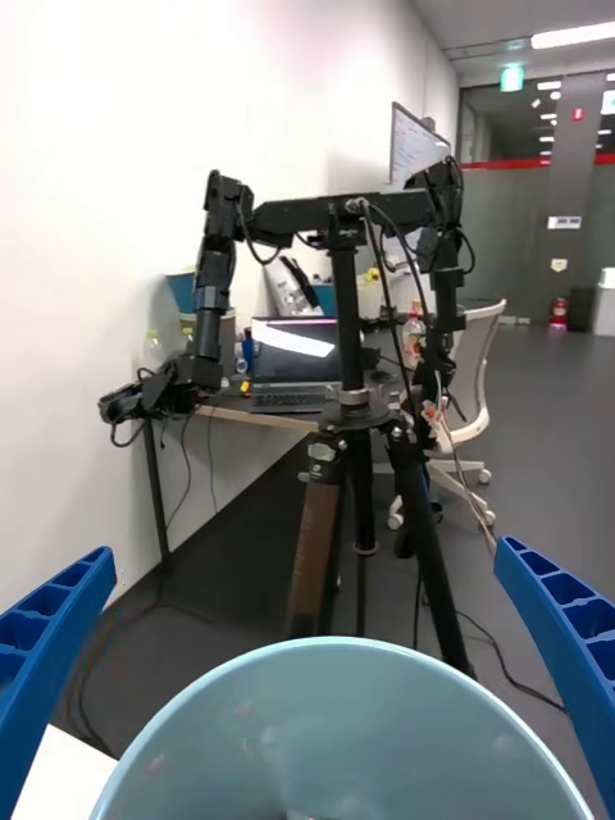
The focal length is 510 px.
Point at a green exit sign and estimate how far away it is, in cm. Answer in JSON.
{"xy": [511, 78], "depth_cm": 528.0}
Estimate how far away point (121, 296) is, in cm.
156.6
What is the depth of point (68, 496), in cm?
149.4
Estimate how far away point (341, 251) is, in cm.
63.6
